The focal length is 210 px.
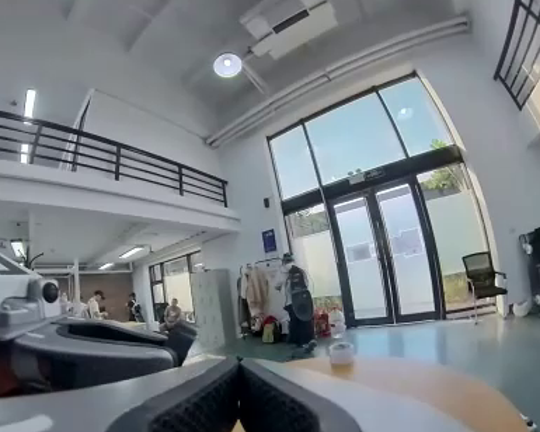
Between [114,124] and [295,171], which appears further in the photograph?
[295,171]

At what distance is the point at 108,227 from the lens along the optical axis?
9.962ft

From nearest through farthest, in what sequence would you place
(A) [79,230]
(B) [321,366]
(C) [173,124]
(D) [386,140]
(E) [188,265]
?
(B) [321,366]
(A) [79,230]
(D) [386,140]
(C) [173,124]
(E) [188,265]

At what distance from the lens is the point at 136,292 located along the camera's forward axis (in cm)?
554.7

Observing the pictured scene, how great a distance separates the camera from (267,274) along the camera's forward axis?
395.8cm

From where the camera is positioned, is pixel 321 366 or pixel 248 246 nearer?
pixel 321 366

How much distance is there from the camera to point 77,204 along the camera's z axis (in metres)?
2.068

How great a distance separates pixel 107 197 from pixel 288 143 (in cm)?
359.7

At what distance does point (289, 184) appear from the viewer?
4.417 meters

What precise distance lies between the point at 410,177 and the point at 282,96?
274.7 centimetres

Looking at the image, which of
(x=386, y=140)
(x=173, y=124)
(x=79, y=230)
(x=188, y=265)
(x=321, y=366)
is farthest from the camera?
(x=188, y=265)

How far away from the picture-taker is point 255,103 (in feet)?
15.044

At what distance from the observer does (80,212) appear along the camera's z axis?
85.59 inches

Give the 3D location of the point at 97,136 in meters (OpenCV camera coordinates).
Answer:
(-2.572, -1.341, 2.625)

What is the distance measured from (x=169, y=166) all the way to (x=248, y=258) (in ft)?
8.103

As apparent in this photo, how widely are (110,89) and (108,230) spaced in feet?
8.956

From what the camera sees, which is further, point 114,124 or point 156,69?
point 156,69

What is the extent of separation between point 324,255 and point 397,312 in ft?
5.272

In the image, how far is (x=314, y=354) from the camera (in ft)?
8.036

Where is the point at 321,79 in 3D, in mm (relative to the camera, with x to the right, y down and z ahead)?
(1017, -2610, 3824)

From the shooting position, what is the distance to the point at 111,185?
246.8cm

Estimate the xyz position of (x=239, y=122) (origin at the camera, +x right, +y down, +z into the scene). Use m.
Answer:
(-0.629, -2.041, 4.520)

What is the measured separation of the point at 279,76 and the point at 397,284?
15.064ft
